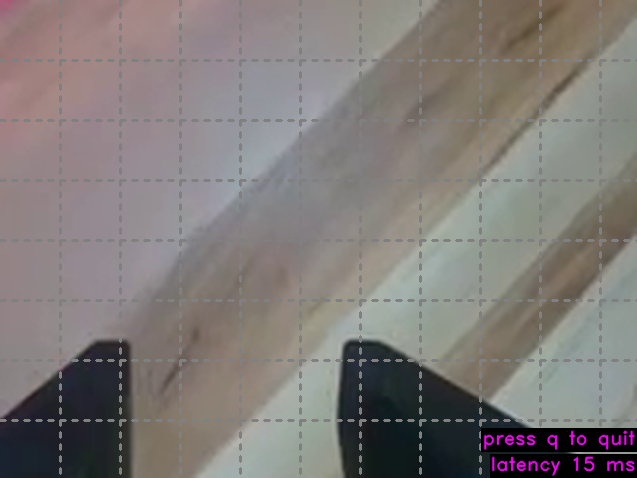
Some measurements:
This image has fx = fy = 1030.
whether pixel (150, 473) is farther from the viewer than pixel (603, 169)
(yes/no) No.
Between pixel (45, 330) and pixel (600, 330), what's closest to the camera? Pixel (45, 330).
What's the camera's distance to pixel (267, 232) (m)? Around 0.273 m.
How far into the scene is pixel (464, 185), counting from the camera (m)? Around 0.294 m.
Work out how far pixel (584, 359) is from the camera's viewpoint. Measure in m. Around 0.301 m.
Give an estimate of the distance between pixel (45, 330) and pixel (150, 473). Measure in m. Around 0.044 m.
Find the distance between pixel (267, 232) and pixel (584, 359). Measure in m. Around 0.098 m.
